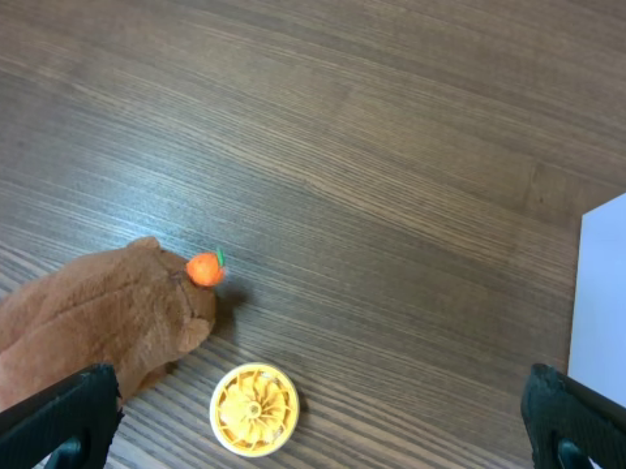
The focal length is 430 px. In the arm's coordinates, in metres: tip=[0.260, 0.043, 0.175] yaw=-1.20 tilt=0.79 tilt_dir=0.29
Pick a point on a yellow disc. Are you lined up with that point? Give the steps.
Yellow disc: pixel (253, 408)
Where the gripper would land if lowered vertically: (297, 382)
Error right in the image ≈ -0.025 m
Error up in the image ≈ -0.014 m
Image right, in the arm's axes = (cos(yaw), sin(yaw)) = (cos(-1.20), sin(-1.20)) = (0.362, -0.932)
Image up, in the arm's axes = (-sin(yaw), cos(yaw)) = (0.932, 0.362)
Move = error right × image right + error up × image up = -0.025 × (0.362, -0.932) + (-0.014) × (0.932, 0.362) = (-0.022, 0.018) m
New position = tip + move = (0.260, 0.043) + (-0.022, 0.018) = (0.238, 0.061) m
Distance to move = √((-0.022)² + 0.018²) = 0.028 m
Lined up (within 0.02 m)? 0.028 ≥ 0.02, so no
